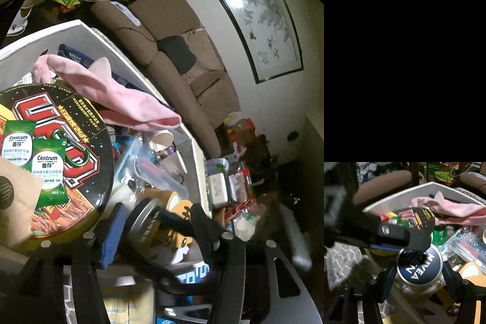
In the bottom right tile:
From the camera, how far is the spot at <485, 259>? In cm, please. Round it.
Depth: 12 cm.

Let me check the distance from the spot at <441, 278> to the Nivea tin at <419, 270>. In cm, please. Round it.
6 cm or so.

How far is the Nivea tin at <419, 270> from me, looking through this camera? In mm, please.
Its depth is about 108 mm.

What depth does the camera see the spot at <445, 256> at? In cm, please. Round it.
Estimated at 16 cm.

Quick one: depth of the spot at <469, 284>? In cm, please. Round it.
Depth: 6 cm.

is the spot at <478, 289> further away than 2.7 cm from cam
Yes.

